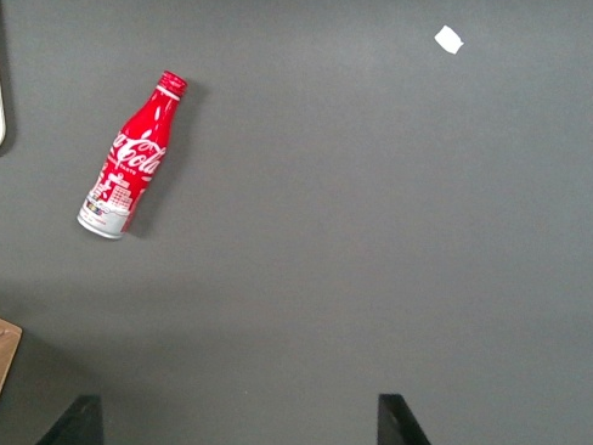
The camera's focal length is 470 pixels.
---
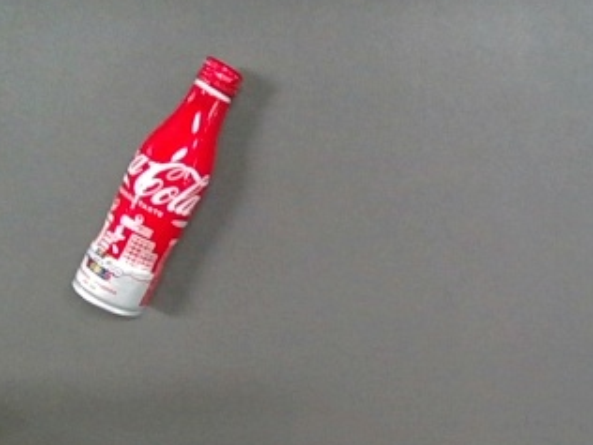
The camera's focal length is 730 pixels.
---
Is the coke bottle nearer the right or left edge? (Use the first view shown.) left
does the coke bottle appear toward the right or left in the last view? left
